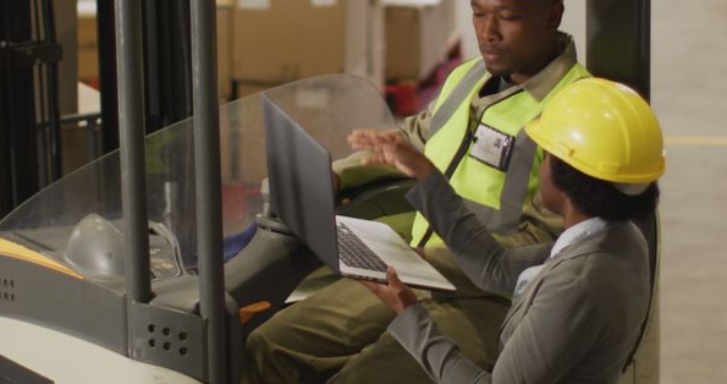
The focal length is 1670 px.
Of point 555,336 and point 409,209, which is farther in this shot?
point 409,209

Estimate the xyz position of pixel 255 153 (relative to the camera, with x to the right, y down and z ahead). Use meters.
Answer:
(-0.24, -0.09, 3.77)

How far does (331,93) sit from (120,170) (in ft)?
2.07

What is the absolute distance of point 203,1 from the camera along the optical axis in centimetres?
296

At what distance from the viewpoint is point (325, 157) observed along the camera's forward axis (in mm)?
3338

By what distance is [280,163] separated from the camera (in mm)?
3604

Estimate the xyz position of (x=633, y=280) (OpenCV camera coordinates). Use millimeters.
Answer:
(514, 168, 3205)

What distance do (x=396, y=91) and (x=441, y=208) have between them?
5911 mm

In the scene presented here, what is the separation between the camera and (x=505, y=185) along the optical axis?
387cm

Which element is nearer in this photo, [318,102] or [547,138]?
[547,138]

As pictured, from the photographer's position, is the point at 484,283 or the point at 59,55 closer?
the point at 484,283

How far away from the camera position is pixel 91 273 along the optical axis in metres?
3.35

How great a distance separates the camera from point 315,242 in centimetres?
347

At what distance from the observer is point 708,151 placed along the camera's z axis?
897cm

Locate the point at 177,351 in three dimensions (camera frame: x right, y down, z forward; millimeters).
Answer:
(-353, 303, 3183)

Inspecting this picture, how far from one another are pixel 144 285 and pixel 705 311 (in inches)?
166

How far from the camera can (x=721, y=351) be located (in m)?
6.58

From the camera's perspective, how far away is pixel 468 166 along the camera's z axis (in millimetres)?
4005

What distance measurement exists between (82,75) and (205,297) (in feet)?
17.1

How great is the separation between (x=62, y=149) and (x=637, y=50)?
1913 mm

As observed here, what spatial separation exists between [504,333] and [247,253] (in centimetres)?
64
